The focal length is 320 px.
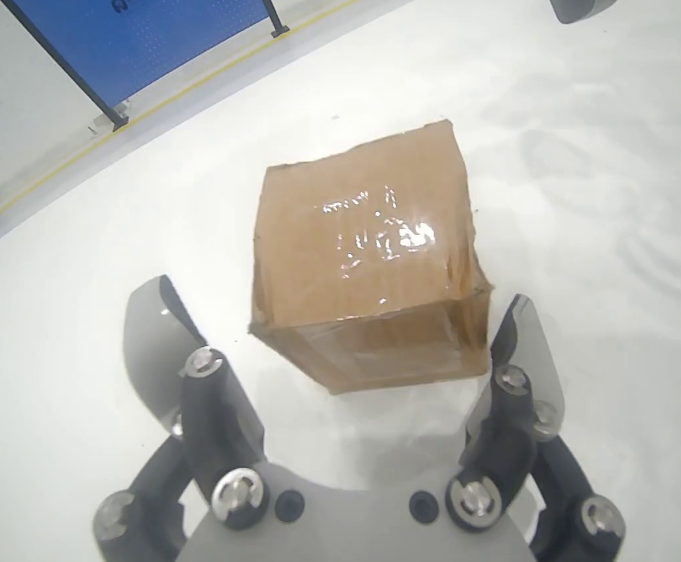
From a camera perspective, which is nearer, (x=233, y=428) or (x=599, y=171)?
(x=233, y=428)

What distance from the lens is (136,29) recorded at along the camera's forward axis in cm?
217.8

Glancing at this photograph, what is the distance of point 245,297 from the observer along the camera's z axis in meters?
0.23

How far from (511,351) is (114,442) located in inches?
9.33

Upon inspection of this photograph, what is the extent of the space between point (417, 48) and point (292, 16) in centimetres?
280.5

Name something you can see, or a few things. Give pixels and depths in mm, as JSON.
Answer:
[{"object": "carton", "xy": [367, 263], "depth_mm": 97}]

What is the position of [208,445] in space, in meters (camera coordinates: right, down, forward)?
(-0.029, 0.036, 0.069)

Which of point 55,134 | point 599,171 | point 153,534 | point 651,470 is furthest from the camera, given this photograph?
point 55,134

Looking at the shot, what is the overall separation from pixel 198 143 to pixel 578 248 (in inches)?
15.69

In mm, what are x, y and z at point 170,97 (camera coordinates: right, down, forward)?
(-1367, -1471, 2581)

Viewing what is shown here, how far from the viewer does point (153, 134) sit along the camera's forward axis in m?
2.28

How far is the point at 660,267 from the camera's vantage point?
141 millimetres

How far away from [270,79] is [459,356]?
1.427 ft

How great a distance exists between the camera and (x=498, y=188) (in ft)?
0.66

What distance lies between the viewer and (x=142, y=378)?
8.3 centimetres

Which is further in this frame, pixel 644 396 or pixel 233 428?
pixel 644 396

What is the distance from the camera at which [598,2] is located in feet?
0.53

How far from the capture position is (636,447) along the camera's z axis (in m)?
0.11
